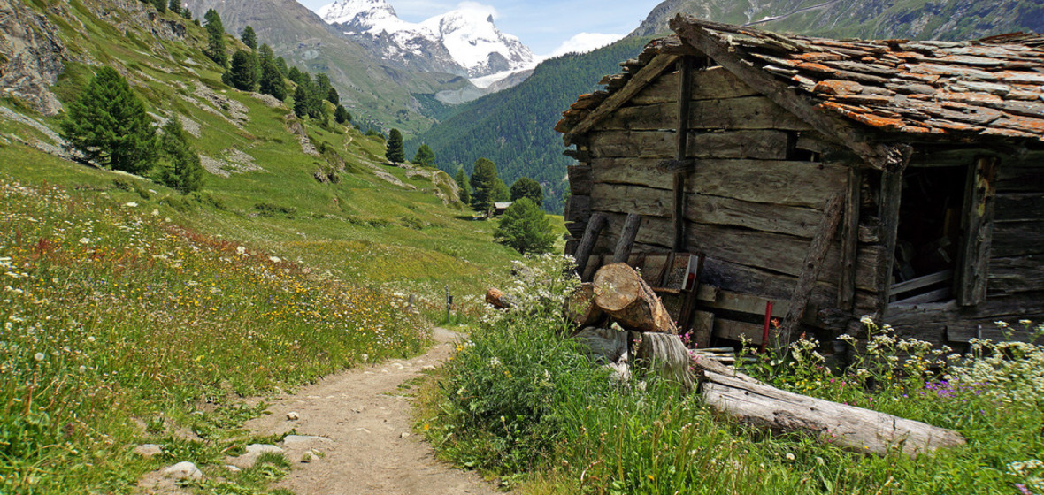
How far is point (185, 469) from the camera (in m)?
4.160
